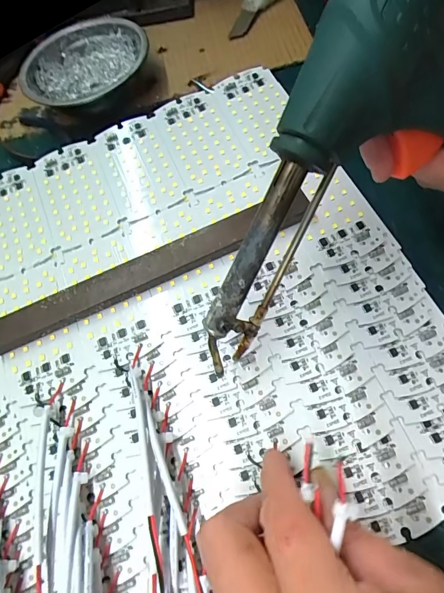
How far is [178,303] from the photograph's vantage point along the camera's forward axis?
9.31 inches

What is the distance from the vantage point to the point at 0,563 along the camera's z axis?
196mm

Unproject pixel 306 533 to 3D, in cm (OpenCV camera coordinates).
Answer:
(3.1, 8.7, 14.0)

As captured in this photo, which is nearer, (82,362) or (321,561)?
(321,561)

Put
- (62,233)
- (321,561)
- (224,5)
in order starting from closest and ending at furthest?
1. (321,561)
2. (62,233)
3. (224,5)

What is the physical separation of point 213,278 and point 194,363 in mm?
54

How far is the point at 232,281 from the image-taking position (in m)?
0.175

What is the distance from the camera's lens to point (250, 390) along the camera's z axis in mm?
220

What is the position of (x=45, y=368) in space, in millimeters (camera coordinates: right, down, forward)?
(-107, 44, 231)

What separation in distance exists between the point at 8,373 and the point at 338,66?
0.237 m

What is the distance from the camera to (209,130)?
28.3 centimetres

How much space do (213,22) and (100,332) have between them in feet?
1.238

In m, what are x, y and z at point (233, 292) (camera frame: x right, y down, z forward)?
(0.005, -0.002, 0.175)

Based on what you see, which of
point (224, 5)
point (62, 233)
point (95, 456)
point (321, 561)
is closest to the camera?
point (321, 561)

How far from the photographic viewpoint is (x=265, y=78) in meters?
0.297

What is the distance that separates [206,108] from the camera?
0.291 metres

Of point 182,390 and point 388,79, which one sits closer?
point 388,79

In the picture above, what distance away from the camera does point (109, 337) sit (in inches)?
9.22

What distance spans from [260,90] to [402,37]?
17.6 cm

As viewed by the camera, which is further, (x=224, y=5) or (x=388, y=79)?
(x=224, y=5)

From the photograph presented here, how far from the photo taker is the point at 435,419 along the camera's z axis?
206 mm

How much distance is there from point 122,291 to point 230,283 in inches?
3.43

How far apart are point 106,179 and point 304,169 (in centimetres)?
17.0
